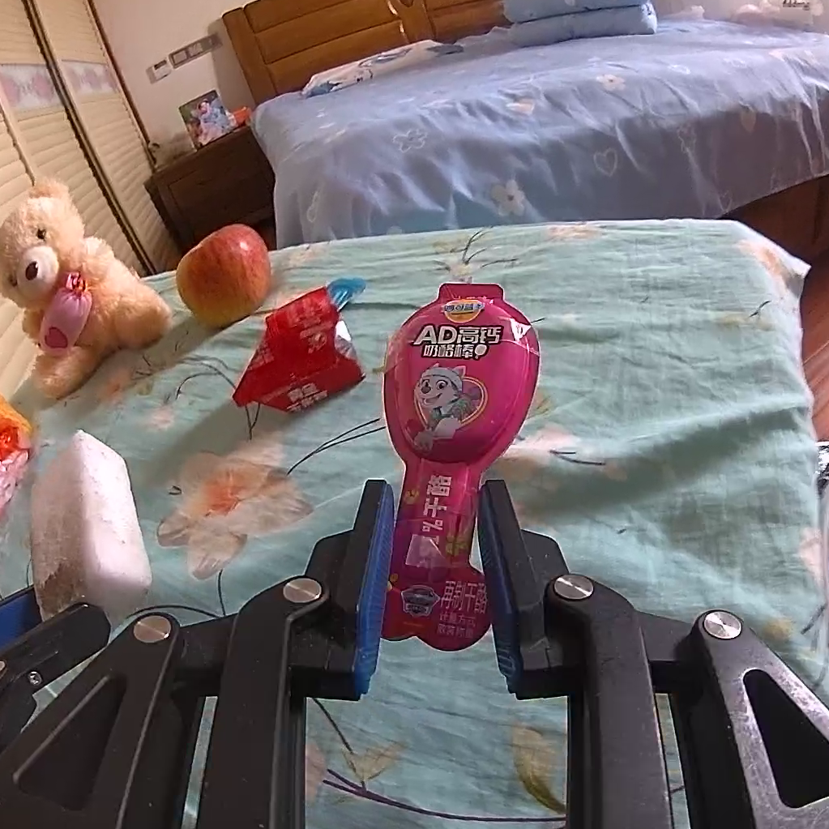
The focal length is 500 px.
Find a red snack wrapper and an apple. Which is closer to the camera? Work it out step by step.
Red snack wrapper: at (305, 360), depth ≈ 27.0 cm
Apple: at (224, 275), depth ≈ 37.0 cm
Comparison: 27.0 < 37.0
Answer: red snack wrapper
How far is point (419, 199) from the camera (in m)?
0.493
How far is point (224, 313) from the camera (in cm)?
38.7
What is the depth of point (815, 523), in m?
0.144
